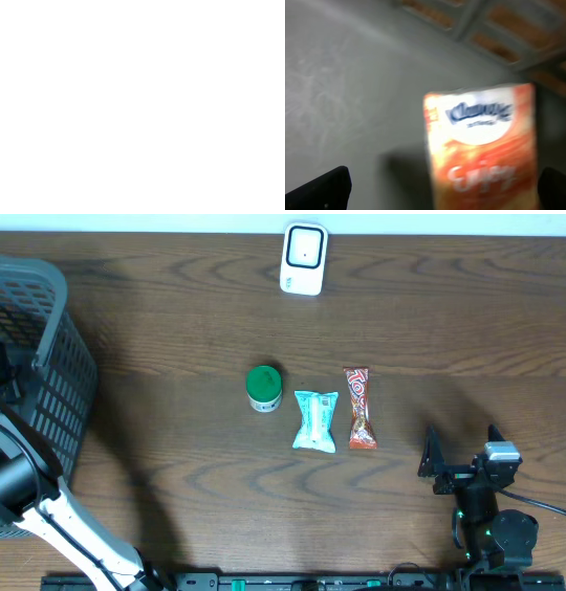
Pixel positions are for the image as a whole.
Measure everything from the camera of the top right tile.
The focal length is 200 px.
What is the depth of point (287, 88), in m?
0.111
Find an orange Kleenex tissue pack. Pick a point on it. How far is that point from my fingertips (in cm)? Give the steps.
Where the fingertips would meet: pixel (441, 178), depth ≈ 9.5 cm
Orange Kleenex tissue pack: pixel (481, 157), depth ≈ 9.2 cm
Forward = object depth − fingertip depth = 9.2 − 9.5 = -0.3 cm
Right of the fingertips ≈ 1.9 cm
Down from the fingertips ≈ -1.1 cm
Total distance = √(forward² + right² + down²) = √((-0.3)² + 1.9² + (-1.1)²) = 2.2 cm
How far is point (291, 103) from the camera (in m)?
0.111
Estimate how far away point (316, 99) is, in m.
0.113
